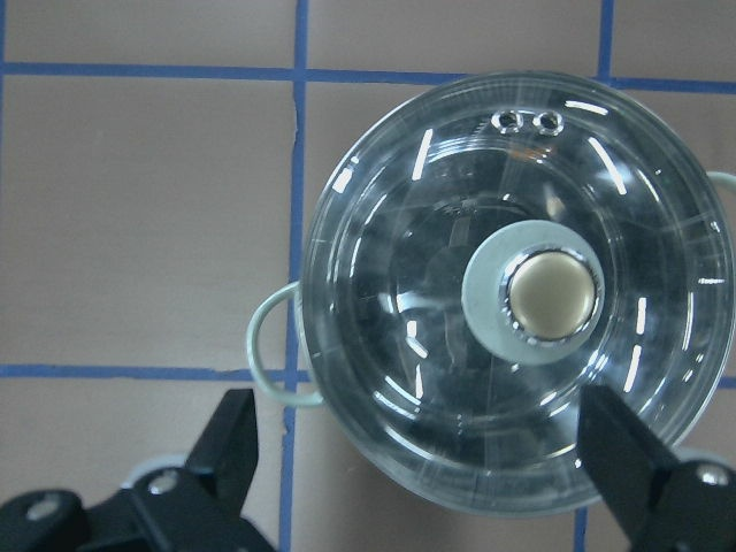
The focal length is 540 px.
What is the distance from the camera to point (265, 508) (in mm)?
428

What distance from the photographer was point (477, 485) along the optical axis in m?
0.30

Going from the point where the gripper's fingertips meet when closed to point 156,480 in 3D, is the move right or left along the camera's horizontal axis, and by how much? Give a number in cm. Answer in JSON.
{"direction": "left", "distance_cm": 5.2}

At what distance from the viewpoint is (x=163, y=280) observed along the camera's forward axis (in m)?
0.42

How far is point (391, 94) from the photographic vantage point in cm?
42.4

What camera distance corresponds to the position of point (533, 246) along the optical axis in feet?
0.80

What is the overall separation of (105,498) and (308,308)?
0.895 feet

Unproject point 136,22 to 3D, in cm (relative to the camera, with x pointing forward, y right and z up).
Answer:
(41.8, -18.8, 19.6)

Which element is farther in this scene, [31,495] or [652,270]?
[652,270]

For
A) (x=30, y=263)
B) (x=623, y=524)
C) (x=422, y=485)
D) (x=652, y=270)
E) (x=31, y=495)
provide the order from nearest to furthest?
1. (x=31, y=495)
2. (x=623, y=524)
3. (x=422, y=485)
4. (x=652, y=270)
5. (x=30, y=263)

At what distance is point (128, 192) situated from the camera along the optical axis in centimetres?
42.1

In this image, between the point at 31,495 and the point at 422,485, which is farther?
the point at 422,485

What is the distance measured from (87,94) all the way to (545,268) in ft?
1.24

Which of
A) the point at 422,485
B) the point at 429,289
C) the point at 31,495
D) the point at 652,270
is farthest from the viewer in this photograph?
the point at 429,289

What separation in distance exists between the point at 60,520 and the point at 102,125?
400mm

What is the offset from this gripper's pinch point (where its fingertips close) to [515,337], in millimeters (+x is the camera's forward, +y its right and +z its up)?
(86, 51, 10)

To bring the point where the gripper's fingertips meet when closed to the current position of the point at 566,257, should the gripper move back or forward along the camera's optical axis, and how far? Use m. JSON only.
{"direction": "forward", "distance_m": 0.076}

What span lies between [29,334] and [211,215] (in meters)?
0.17

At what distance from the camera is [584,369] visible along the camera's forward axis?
0.35 metres

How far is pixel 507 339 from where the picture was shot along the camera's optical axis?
0.826 feet

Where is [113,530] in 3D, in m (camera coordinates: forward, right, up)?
(0.095, -0.047, -0.045)

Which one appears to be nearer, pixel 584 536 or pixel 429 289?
pixel 429 289

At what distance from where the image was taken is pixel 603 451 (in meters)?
0.13

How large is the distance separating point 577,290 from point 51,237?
15.38 inches

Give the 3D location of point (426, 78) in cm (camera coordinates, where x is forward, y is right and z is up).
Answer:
(42.3, 3.8, 15.4)

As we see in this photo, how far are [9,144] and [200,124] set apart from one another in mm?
150

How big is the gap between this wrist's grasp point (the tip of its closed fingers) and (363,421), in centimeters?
14.4
